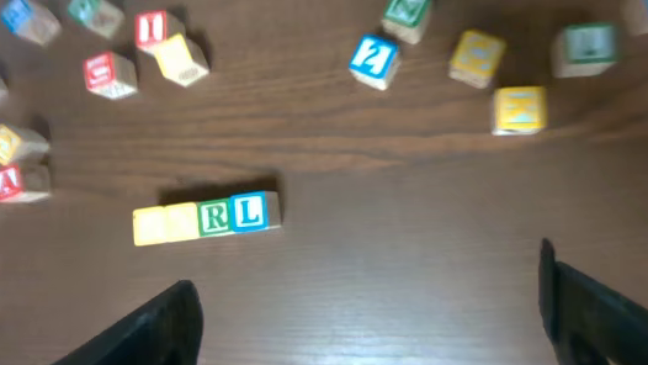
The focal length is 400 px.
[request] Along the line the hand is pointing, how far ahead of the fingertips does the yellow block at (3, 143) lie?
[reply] 0.272m
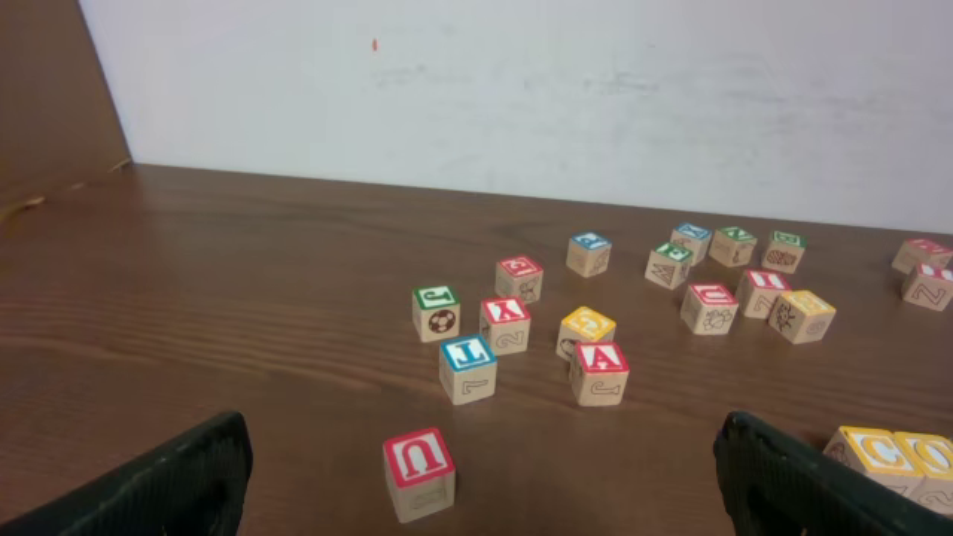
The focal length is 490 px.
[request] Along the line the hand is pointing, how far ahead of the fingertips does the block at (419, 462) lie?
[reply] 0.106m
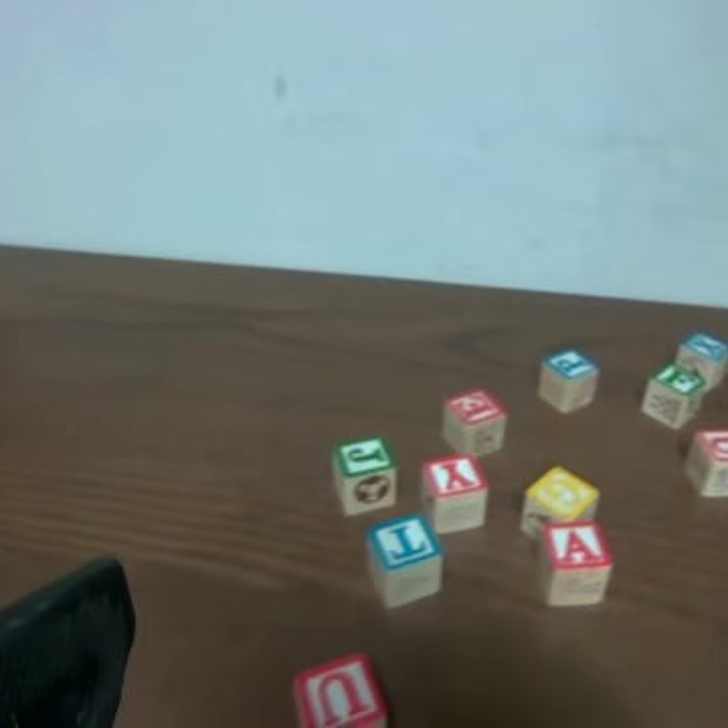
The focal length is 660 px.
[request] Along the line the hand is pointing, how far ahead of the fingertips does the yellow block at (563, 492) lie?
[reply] 0.227m
